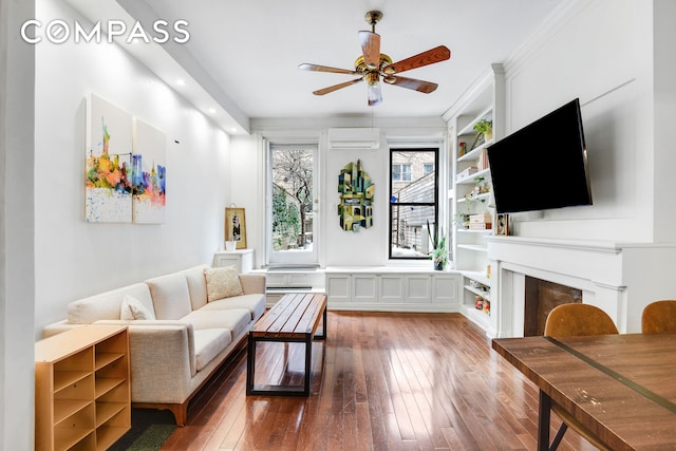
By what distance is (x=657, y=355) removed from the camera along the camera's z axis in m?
1.22

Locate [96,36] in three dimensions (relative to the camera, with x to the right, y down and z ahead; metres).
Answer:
(-1.77, -1.38, 2.42)

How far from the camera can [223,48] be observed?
3.18m

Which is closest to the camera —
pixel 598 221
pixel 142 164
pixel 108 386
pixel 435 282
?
pixel 108 386

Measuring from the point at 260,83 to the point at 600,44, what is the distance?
3.29m

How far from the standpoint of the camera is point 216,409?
2.25 m

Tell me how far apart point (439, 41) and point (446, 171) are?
2.49m

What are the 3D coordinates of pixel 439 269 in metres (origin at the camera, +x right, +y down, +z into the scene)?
(1.52, 0.66, 4.92)

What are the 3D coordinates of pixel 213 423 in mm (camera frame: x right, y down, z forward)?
(-784, 1247, 2084)

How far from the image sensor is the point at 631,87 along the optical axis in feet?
6.75

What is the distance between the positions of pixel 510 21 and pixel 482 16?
0.93 feet

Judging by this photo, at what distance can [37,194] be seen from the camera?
1944 millimetres

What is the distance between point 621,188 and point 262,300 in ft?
11.1

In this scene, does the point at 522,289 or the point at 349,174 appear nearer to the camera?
the point at 522,289

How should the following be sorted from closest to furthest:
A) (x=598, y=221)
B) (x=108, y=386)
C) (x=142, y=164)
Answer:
(x=108, y=386) < (x=598, y=221) < (x=142, y=164)

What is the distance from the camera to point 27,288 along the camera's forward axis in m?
1.52

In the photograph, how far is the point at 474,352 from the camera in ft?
10.8

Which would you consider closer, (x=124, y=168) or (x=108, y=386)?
(x=108, y=386)

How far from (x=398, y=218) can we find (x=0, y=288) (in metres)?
4.88

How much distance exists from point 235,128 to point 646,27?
457 cm

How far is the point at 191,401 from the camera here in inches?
93.0

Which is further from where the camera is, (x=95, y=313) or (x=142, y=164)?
(x=142, y=164)

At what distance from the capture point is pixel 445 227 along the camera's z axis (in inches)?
209
